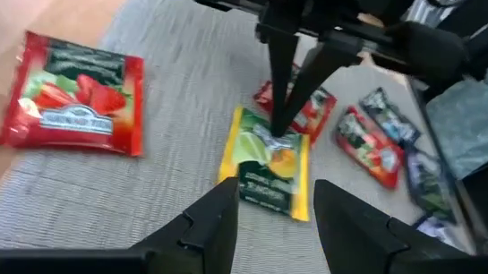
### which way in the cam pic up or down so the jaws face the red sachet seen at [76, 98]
Up

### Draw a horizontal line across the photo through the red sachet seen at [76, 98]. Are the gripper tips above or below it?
Below

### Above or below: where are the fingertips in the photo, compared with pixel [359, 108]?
Below

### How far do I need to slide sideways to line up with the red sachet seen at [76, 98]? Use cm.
Left by 11.3 centimeters

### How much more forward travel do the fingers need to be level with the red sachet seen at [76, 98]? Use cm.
Around 6.5 centimeters

